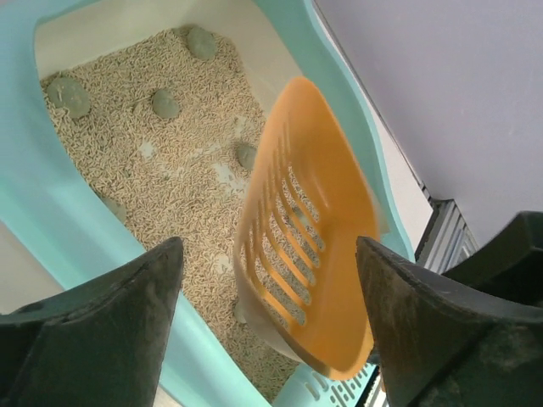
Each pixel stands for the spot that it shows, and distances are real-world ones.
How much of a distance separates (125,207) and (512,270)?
314 millimetres

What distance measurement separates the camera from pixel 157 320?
110mm

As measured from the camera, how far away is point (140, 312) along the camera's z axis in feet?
0.313

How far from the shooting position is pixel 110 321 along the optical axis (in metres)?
0.079

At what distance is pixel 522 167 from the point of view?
0.632 meters

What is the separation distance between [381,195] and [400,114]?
376 mm

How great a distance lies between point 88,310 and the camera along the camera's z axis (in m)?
0.071

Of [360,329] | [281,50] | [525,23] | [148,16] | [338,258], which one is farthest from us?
[525,23]

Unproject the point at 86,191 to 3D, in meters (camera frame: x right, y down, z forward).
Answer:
(-0.104, -0.007, 0.182)

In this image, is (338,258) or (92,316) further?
(338,258)

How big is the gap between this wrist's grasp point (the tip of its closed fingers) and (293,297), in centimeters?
3.0

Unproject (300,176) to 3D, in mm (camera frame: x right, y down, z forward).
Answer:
(14, -14, 168)

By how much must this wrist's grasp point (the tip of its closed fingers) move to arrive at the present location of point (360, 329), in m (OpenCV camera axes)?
(0.043, 0.040, 0.005)

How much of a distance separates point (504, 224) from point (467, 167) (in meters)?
0.169

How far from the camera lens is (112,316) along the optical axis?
0.080m

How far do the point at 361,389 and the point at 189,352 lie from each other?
0.233 meters

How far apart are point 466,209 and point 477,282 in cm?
70.4

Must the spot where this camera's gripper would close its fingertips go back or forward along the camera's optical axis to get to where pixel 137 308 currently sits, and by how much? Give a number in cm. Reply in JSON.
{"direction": "back", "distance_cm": 5.6}

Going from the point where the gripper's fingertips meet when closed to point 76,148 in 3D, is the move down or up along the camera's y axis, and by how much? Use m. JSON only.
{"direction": "up", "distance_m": 0.072}

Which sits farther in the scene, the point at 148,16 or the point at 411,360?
the point at 148,16

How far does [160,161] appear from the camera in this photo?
0.363m

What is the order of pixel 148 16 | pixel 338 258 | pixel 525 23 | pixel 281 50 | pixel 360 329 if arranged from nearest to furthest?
pixel 360 329 < pixel 338 258 < pixel 148 16 < pixel 281 50 < pixel 525 23

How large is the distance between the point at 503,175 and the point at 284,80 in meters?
0.528

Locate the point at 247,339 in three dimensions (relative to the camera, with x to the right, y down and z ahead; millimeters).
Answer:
(-31, 158, 385)

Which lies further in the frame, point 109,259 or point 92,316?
point 109,259

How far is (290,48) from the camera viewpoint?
372 millimetres

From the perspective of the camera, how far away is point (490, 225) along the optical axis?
0.758 meters
